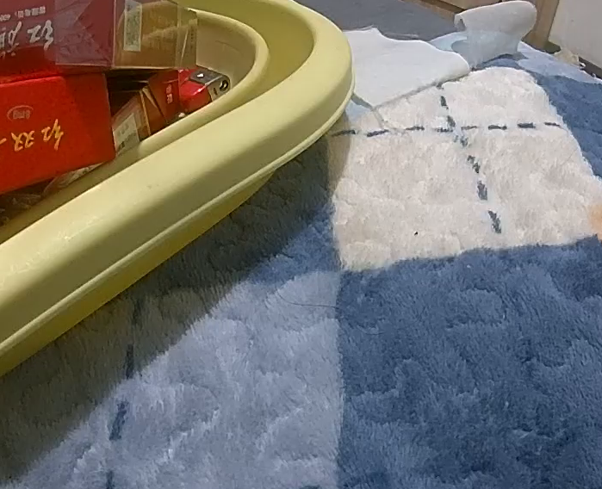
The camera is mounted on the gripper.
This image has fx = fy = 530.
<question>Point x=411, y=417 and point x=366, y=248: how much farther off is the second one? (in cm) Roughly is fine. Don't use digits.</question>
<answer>four centimetres</answer>
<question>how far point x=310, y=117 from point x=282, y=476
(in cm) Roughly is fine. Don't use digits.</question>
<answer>nine centimetres</answer>
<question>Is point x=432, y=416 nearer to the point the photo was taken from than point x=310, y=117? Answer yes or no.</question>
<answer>yes</answer>
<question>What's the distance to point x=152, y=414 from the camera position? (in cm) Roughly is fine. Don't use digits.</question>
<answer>eleven centimetres</answer>
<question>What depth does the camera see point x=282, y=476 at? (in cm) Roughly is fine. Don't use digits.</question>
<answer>eleven centimetres</answer>
